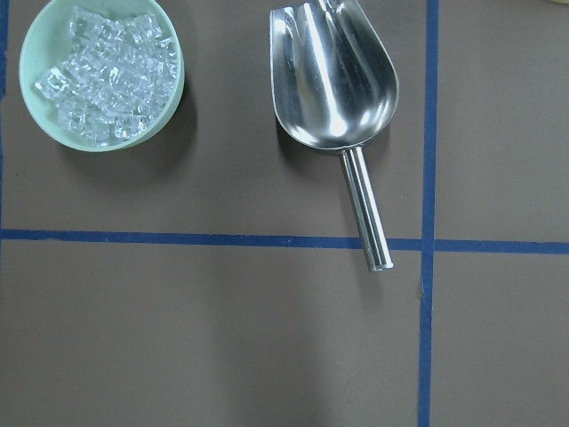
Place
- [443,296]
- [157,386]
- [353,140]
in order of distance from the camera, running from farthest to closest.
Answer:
[157,386], [443,296], [353,140]

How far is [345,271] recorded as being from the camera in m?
0.36

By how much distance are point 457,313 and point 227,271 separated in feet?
0.66

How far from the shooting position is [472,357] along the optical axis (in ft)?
1.14

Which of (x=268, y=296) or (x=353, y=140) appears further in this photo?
(x=268, y=296)

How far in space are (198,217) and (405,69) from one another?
22.3 centimetres

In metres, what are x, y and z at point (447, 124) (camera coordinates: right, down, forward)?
(0.138, -0.074, 0.349)

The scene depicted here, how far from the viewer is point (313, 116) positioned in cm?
33.3

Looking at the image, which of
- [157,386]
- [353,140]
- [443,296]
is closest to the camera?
[353,140]

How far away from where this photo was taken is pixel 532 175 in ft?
1.12

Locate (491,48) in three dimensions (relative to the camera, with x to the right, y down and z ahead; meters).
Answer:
(0.174, -0.138, 0.346)

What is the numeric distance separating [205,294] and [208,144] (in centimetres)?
13.6

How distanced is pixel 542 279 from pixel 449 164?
12.3 centimetres

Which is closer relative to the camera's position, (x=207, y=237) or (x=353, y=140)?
(x=353, y=140)

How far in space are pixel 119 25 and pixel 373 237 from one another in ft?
0.89

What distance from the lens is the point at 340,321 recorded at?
1.174 ft

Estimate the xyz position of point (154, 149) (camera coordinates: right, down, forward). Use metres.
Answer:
(-0.120, -0.057, 0.376)

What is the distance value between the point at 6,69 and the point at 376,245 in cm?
38.2

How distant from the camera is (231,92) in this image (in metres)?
0.37

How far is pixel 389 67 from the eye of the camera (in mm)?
318

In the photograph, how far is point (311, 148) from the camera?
31.9cm

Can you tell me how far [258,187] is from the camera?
0.37m

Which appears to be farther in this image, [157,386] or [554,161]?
[157,386]
